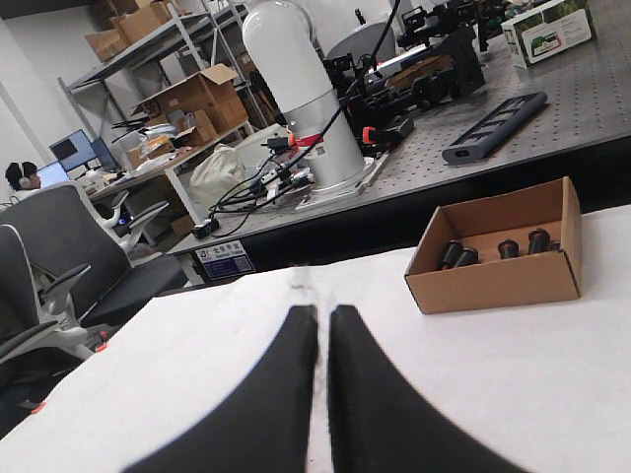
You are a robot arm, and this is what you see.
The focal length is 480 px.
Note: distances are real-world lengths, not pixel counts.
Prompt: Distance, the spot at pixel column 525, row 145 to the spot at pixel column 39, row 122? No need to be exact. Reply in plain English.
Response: Best guess: 182 inches.

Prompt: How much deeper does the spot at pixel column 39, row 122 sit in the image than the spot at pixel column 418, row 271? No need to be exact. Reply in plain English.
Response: Around 149 inches deeper.

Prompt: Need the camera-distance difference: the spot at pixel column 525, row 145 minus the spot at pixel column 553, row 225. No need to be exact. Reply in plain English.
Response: About 4 inches.

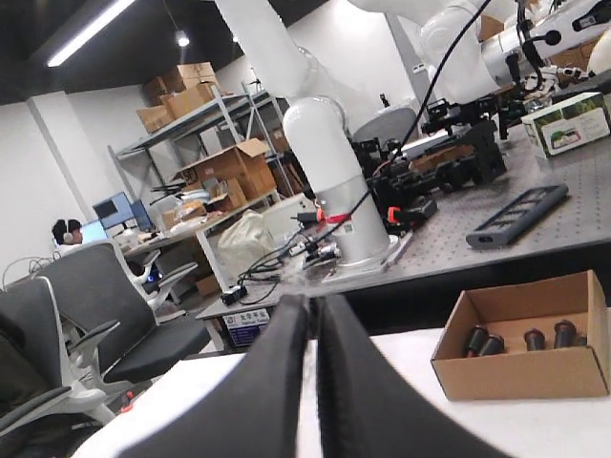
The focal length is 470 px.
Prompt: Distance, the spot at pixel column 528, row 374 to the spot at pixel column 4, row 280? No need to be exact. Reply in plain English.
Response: Best guess: 178 inches.

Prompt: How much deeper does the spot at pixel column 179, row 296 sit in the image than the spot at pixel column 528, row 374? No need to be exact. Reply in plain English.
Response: Around 150 inches deeper.

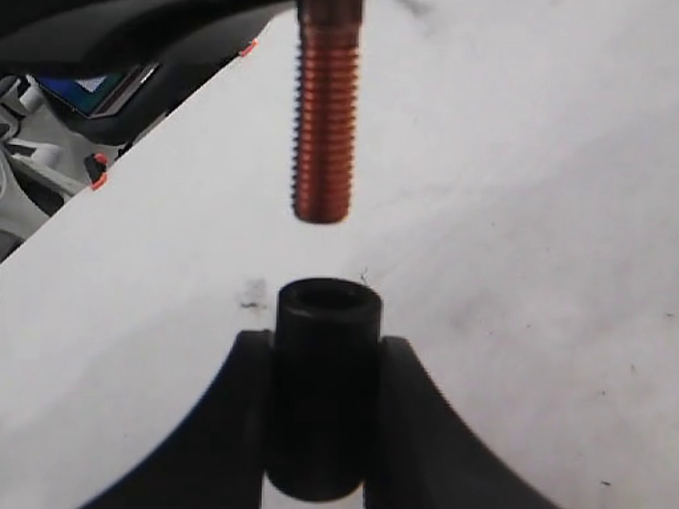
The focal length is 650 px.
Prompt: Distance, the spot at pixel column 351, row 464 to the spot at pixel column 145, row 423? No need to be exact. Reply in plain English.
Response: Best guess: 11 inches.

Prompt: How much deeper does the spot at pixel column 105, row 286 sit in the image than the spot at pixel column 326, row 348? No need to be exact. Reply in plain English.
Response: Around 15 inches deeper.

